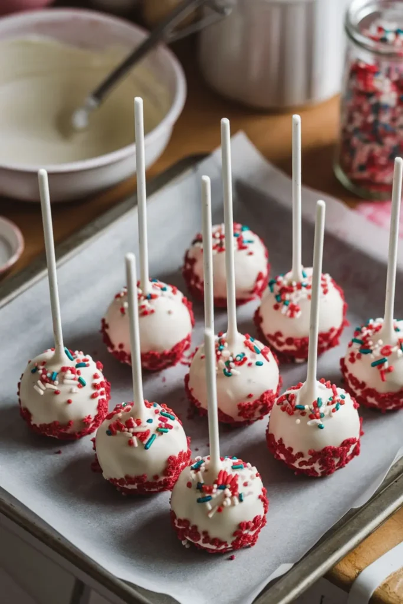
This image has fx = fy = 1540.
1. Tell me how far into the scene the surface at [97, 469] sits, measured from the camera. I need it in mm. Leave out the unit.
647
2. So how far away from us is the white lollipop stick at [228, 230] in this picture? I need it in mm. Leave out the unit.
628
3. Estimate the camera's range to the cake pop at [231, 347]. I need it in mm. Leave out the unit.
656
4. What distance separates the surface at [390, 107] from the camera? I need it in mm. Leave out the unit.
730
